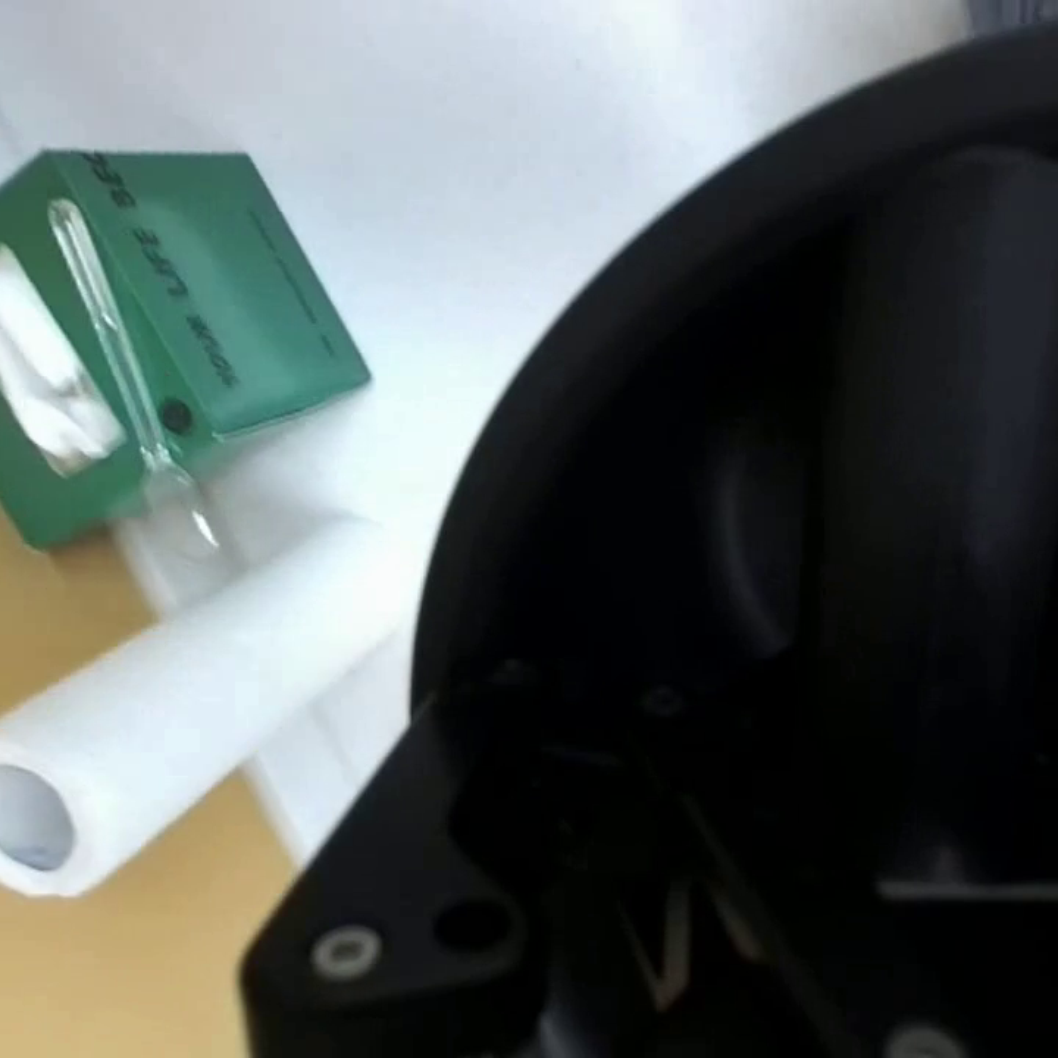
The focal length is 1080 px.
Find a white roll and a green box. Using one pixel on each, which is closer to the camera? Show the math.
White roll: at (87, 769), depth: about 35.5 cm
Green box: at (243, 347), depth: about 43.6 cm
Compare the depths: 35.5 < 43.6
Closer to the camera: white roll
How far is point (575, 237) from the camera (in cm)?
46.5
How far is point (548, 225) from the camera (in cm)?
46.7
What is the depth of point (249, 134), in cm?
49.2
